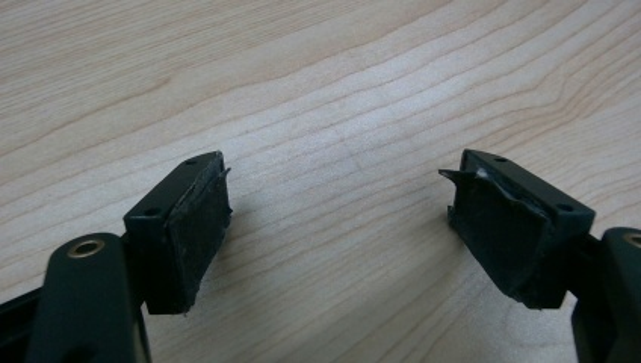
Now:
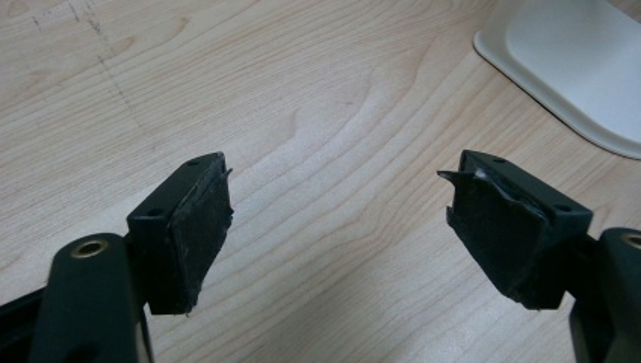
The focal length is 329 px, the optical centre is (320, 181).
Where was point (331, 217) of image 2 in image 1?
[502, 82]
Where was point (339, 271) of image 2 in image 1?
[515, 137]
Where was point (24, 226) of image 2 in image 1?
[173, 55]
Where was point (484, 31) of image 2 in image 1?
out of view
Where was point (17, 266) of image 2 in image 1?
[167, 89]
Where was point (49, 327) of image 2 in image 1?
on the gripper
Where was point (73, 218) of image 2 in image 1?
[219, 53]
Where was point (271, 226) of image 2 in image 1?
[432, 83]
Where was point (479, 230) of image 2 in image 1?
on the gripper
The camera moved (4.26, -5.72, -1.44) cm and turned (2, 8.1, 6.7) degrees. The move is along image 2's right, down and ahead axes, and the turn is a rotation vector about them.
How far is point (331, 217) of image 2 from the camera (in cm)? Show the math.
Same point in image 1: (502, 82)
Lens distortion: small
Corrected for the turn = (502, 82) rotated by (-2, -8.1, -6.7) degrees = (433, 84)
Shift in y = 84 - 217 = -133 px
Pixels from centre = 84 - 181 = -97 px
Depth = (focal length * move down - pixels from centre * move ahead) / shift = (329 * (-5.72) - (-97) * (-1.44)) / (-133) = (-1881.88 - 139.68) / (-133) = -2021.56 / (-133) = 15.2 cm
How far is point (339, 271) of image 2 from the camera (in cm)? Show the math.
Same point in image 1: (515, 137)
Lens distortion: small
Corrected for the turn = (515, 137) rotated by (-2, -8.1, -6.7) degrees = (451, 133)
Shift in y = 133 - 271 = -138 px
Pixels from centre = 133 - 181 = -48 px
Depth = (focal length * move down - pixels from centre * move ahead) / shift = (329 * (-5.72) - (-48) * (-1.44)) / (-138) = (-1881.88 - 69.12) / (-138) = -1951 / (-138) = 14.1 cm
